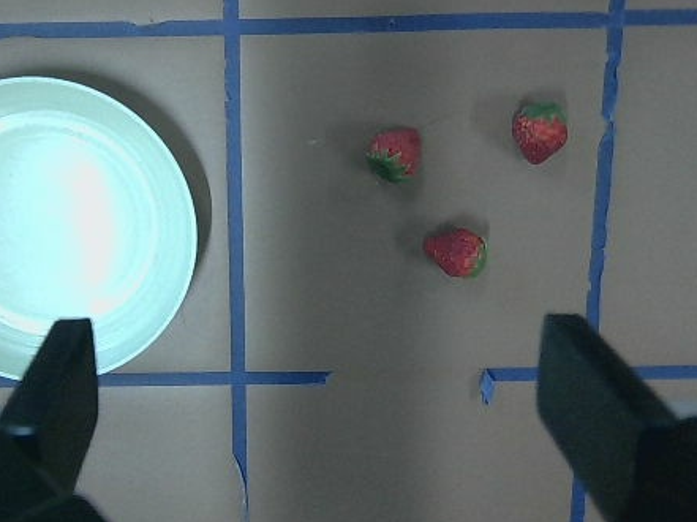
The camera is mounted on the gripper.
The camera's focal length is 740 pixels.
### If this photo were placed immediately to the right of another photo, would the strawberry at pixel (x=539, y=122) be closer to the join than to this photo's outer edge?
No

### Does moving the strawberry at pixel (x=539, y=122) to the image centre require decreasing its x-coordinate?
Yes

